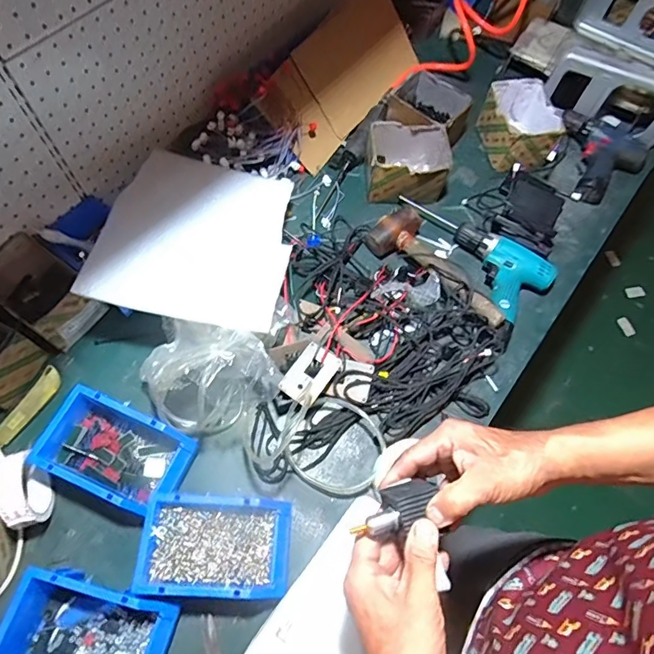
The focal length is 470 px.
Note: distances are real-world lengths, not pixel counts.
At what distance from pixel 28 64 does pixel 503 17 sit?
1.059 meters

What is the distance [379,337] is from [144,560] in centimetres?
46.3

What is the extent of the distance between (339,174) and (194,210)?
0.296 meters

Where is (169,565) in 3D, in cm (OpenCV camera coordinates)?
(-19.9, 30.1, 59.0)

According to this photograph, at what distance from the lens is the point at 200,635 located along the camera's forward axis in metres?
0.603

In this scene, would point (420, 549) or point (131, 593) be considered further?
point (131, 593)

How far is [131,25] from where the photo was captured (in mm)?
663

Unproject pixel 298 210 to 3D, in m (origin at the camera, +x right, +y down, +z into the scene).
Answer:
(-0.054, -0.219, 0.876)

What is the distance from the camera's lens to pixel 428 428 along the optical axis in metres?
0.742

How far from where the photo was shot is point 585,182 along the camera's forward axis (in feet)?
2.963

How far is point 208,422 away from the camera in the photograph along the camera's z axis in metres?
0.685

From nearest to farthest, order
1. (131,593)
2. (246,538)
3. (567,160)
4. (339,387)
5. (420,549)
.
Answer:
(420,549)
(131,593)
(246,538)
(339,387)
(567,160)

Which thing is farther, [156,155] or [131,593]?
[156,155]

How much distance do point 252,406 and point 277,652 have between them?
31.4cm

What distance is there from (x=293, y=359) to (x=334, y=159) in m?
0.431

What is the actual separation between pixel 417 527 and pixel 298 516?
1.035 ft

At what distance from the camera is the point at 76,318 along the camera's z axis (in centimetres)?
71.2

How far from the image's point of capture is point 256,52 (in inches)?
32.09

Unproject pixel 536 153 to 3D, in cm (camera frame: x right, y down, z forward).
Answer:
(41.1, -34.0, 91.4)

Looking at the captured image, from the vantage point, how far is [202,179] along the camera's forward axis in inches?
31.52

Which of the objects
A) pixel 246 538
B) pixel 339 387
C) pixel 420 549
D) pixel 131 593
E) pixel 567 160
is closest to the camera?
pixel 420 549

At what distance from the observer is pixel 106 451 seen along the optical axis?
65.9 centimetres

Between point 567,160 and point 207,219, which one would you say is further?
point 567,160
